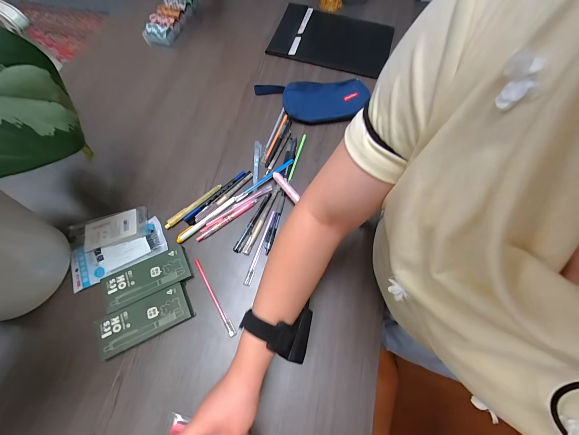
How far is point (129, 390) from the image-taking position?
399mm

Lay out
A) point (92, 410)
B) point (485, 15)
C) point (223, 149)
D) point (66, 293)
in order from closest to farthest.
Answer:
1. point (485, 15)
2. point (92, 410)
3. point (66, 293)
4. point (223, 149)

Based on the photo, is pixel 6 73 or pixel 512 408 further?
pixel 512 408

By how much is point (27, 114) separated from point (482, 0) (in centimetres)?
27.9

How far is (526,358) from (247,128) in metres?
0.70

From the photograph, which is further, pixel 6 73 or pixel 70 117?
pixel 70 117

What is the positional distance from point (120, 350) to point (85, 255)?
0.19 meters

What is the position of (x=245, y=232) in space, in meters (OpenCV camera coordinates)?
(-0.086, 0.030, 0.503)

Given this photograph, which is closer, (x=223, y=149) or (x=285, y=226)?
(x=285, y=226)

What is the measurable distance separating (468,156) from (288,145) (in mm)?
451

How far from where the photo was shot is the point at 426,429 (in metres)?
0.55

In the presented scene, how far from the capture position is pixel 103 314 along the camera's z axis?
430 mm

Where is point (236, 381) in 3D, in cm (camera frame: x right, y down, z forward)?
(-6.0, 18.5, 28.9)

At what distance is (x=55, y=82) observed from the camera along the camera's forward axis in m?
0.17

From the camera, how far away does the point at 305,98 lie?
24.61 inches

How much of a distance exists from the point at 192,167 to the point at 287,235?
15.53 inches

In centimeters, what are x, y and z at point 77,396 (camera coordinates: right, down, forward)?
(-32.9, 27.7, 39.6)

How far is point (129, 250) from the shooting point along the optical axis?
48.4cm

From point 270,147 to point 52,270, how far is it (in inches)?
18.58

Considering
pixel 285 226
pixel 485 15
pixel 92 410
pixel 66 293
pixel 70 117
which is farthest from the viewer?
pixel 66 293

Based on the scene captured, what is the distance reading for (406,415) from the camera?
0.59m

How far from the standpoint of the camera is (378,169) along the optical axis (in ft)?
0.78

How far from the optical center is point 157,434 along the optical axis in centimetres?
37.6
